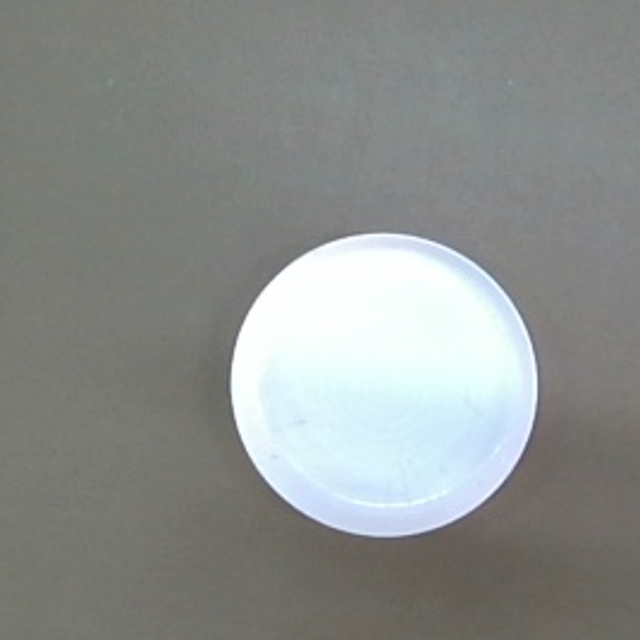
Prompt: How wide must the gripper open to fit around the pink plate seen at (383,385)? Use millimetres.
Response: Probably around 188 millimetres.

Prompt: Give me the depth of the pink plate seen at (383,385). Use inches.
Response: Depth: 22.6 inches.

